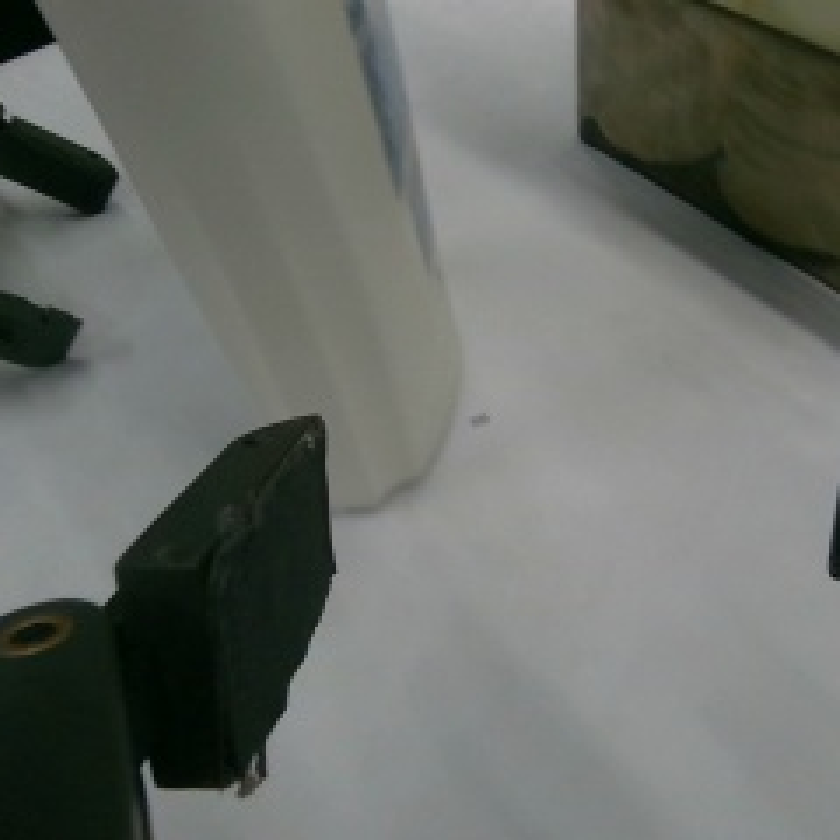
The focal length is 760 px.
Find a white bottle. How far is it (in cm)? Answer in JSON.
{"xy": [246, 96], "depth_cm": 13.8}
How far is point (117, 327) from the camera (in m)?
0.273
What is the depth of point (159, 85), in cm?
13.3
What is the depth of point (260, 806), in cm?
17.7
